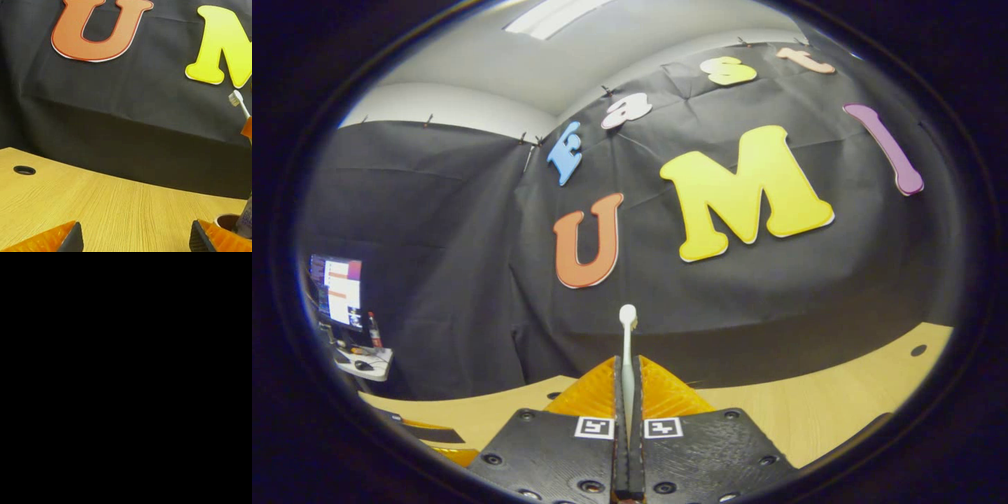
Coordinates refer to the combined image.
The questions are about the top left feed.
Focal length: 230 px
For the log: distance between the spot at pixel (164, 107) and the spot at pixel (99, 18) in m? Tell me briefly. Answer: I'd say 0.386 metres.
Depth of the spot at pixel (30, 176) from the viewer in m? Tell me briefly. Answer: Around 0.414 metres.
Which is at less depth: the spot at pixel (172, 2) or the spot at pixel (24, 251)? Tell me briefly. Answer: That's the spot at pixel (24, 251).
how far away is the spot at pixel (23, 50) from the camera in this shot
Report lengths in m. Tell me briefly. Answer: Close to 0.605 metres.
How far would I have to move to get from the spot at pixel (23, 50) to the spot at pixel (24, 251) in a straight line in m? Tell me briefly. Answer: 0.672 metres or so.
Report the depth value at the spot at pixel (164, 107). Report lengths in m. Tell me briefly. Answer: About 0.589 metres from the camera.
